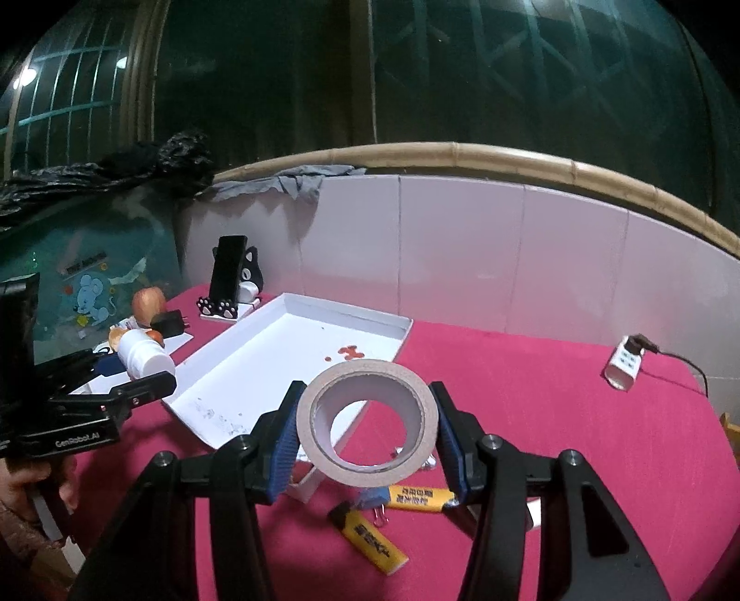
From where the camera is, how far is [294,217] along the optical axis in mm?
499

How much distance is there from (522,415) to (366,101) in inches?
23.38

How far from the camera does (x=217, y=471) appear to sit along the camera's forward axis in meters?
0.061

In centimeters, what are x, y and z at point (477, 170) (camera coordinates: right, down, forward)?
(17.5, -22.6, 39.0)

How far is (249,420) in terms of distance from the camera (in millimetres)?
301

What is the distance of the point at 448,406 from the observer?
0.098 metres

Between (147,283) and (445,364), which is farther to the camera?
(147,283)

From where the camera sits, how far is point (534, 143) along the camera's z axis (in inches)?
17.85

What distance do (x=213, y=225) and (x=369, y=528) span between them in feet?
2.135

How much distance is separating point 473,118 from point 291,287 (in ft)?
1.761

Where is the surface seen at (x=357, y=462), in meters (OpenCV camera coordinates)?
(-0.009, 0.150, 0.257)

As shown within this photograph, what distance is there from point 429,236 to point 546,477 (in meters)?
0.410

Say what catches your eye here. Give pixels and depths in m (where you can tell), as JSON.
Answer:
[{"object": "white power strip", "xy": [625, 365]}, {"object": "beige tape roll", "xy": [370, 420], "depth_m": 0.307}]

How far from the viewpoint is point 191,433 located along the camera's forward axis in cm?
27.2

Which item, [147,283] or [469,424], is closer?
[469,424]

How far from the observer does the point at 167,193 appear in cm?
52.4

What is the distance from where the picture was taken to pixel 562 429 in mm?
257

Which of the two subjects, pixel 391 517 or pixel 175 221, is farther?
pixel 175 221
